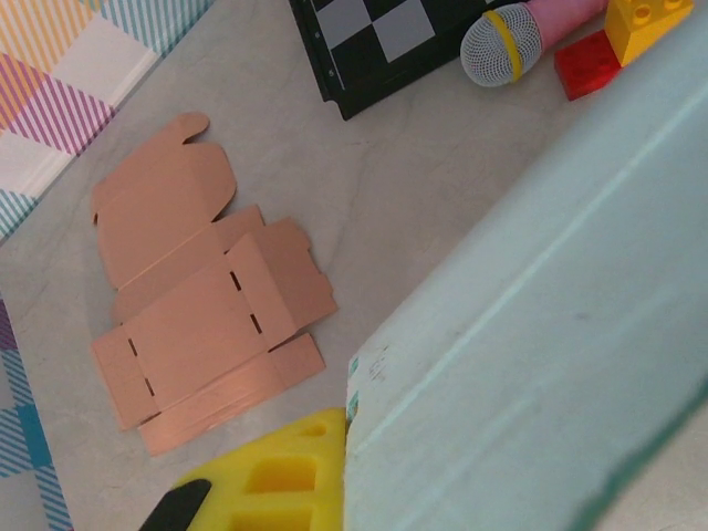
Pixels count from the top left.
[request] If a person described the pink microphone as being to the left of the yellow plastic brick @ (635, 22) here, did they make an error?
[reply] No
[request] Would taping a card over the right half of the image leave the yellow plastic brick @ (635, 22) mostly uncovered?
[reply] No
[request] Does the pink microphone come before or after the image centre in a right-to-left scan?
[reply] Before
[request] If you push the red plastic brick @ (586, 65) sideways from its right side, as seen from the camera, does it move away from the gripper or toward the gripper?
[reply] Toward the gripper
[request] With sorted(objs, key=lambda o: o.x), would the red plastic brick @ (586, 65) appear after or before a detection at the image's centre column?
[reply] After
